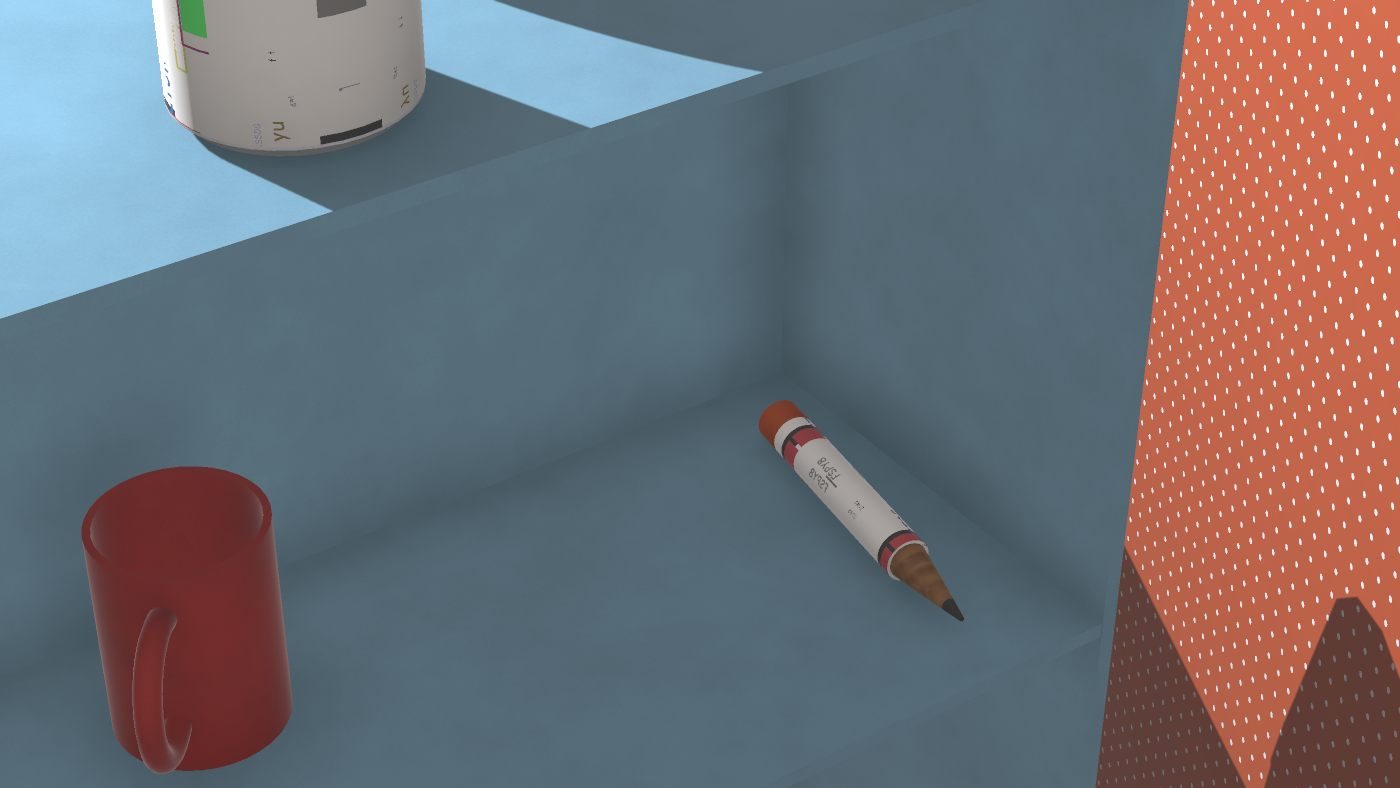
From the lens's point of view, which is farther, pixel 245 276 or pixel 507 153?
pixel 245 276

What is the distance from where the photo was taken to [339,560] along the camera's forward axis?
3.413 feet

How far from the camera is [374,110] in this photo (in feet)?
2.39

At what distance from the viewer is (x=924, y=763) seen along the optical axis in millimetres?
1157

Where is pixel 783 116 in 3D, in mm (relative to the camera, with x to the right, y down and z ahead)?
(34, -113, 1078)

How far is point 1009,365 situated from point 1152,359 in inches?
33.21

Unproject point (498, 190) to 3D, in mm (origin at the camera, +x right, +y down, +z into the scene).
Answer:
(-77, -78, 1010)

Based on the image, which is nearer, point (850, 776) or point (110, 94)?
point (110, 94)

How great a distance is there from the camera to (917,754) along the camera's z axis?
3.804 feet

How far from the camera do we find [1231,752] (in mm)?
1742

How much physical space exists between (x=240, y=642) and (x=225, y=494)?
0.191 ft

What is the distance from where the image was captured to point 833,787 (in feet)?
4.05

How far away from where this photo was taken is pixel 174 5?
0.71 m

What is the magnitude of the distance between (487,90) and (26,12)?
0.496ft

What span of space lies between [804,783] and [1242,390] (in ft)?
1.73

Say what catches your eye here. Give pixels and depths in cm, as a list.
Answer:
- marker [854, 502]: 104.5 cm

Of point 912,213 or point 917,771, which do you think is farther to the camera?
point 917,771

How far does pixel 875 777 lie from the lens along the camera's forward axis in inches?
47.16
